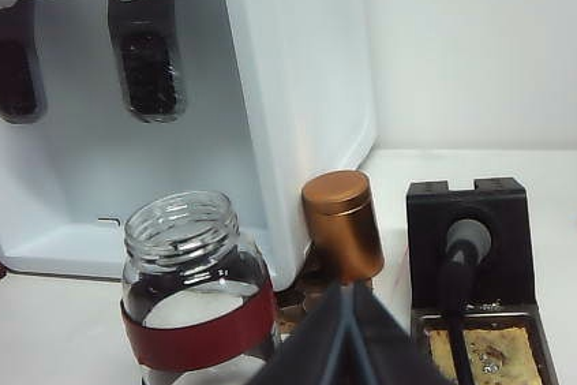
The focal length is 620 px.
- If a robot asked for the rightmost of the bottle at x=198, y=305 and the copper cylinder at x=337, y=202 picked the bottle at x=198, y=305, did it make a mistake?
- yes
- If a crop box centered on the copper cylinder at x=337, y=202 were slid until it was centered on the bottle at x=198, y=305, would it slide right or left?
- left
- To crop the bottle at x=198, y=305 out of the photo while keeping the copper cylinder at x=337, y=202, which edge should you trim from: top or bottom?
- bottom
